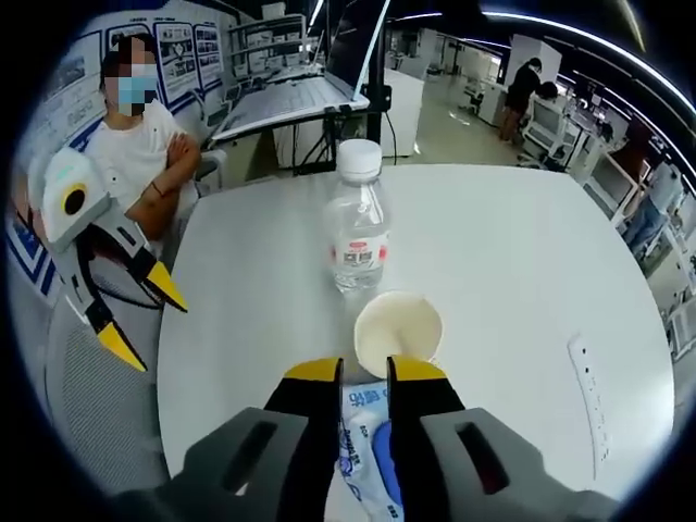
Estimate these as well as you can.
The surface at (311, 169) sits 1711 millimetres from the camera.
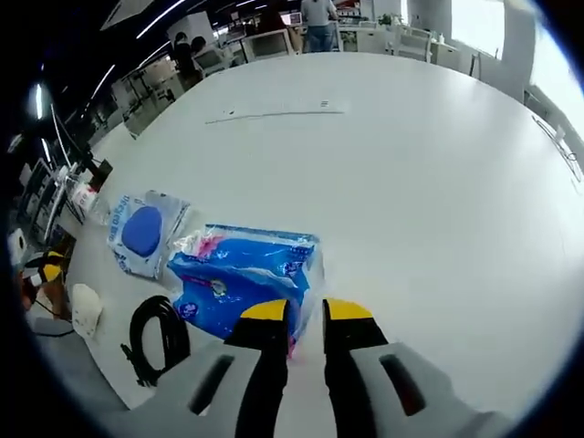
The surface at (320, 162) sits 223 millimetres from the camera.
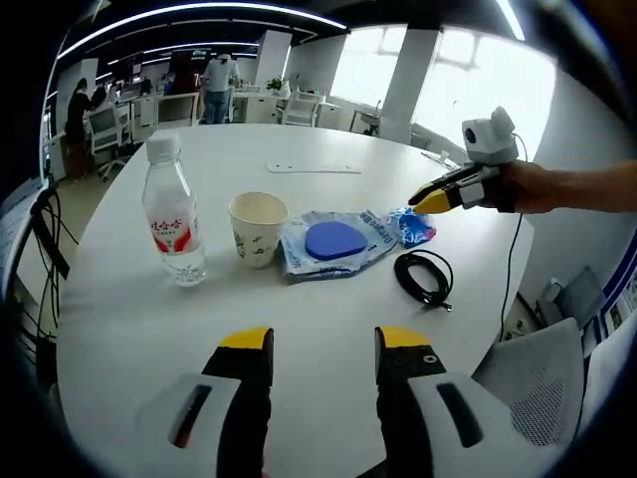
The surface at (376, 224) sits 383 millimetres from the camera.
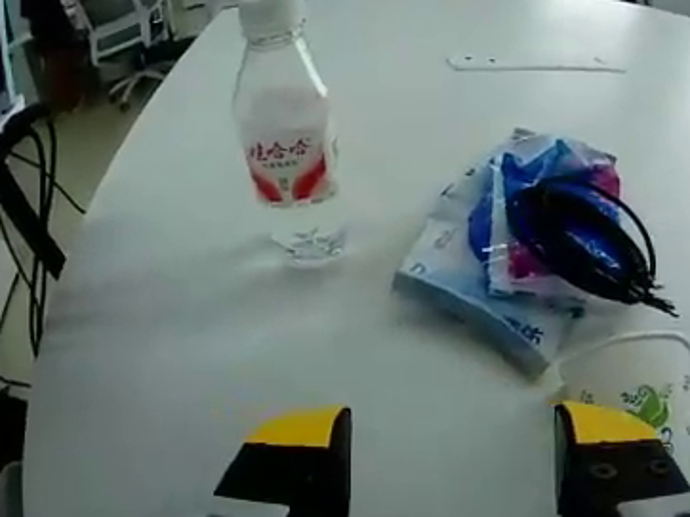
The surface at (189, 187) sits 362 millimetres from the camera.
